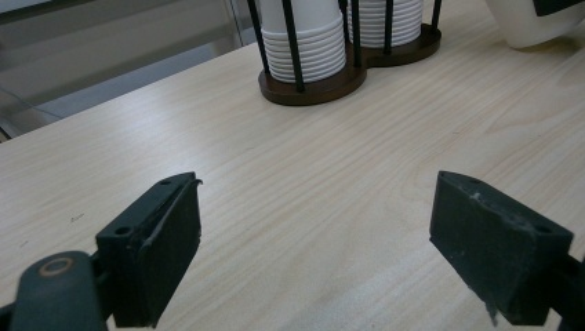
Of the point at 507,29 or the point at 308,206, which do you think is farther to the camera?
the point at 507,29

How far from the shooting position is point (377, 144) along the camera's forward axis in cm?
20.8

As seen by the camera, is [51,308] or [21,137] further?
[21,137]

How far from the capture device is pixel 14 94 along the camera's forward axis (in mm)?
1240

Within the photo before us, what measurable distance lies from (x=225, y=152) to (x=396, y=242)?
14.0 cm

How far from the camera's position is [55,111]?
140.0cm

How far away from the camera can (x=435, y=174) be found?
17.7cm

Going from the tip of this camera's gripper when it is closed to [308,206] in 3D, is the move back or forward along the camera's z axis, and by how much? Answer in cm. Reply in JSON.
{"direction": "forward", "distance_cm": 6.1}

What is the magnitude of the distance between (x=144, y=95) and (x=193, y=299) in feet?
0.94

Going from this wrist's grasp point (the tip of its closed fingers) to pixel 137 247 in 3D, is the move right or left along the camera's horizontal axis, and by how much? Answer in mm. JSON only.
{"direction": "left", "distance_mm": 43}

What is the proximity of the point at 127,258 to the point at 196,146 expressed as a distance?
19.0 cm

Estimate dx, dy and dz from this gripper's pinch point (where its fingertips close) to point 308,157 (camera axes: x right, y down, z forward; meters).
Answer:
(0.001, -0.013, 0.095)

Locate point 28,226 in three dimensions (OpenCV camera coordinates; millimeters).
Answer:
(-179, 41, 201)

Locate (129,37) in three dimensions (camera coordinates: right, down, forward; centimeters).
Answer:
(-73.2, -57.3, 133.0)

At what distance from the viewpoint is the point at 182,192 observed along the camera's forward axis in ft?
0.28

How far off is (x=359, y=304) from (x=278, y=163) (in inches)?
4.32

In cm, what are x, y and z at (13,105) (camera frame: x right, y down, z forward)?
(-117.9, -25.5, 125.5)

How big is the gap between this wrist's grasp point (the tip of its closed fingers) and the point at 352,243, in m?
0.05

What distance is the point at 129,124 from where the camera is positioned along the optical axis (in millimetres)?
296

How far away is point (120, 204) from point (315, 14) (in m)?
0.20

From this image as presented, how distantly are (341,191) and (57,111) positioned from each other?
1.70 meters

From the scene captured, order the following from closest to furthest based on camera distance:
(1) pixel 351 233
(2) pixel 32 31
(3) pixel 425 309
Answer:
(3) pixel 425 309 < (1) pixel 351 233 < (2) pixel 32 31

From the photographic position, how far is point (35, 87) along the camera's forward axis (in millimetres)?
1260

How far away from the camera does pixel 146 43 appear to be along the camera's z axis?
1376mm

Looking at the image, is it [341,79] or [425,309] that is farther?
[341,79]

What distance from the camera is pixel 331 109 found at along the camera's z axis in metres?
0.25

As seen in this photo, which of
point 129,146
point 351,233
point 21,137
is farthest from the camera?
point 21,137
